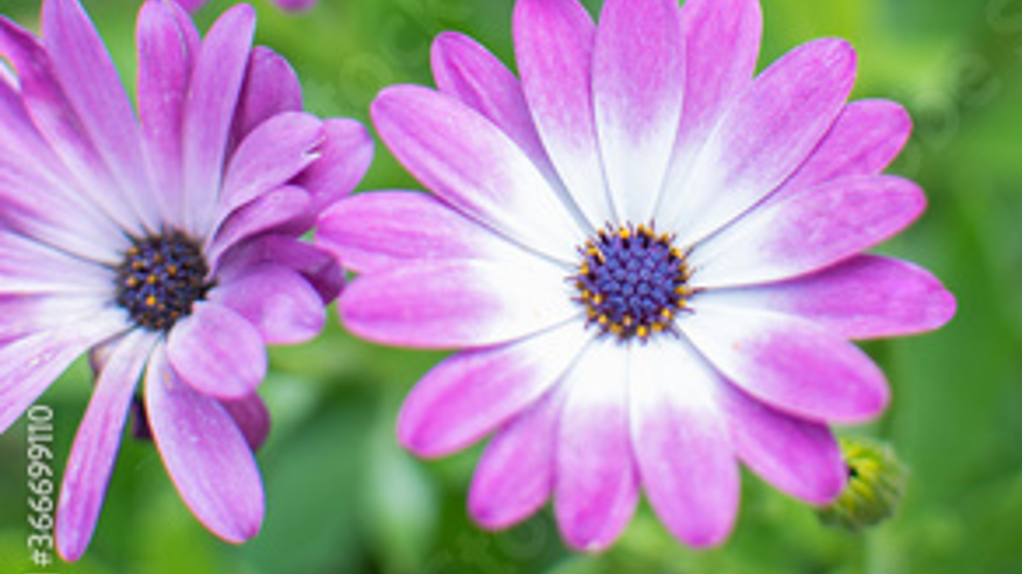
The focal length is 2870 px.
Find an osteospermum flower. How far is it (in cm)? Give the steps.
Pixel: (635, 257)
Endpoints: (320, 236), (950, 299)
Size in pixels = √((950 − 320)² + (299 − 236)²) = 633 px
True size ≈ 5.9 cm
Depth = focal length × true size / size in pixels = 2870 × 5.9 / 633 = 26.8 cm
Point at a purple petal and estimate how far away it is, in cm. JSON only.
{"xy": [638, 85], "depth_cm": 27.7}
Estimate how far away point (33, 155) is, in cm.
28.4
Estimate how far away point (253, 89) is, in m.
0.275
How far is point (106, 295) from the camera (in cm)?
28.3
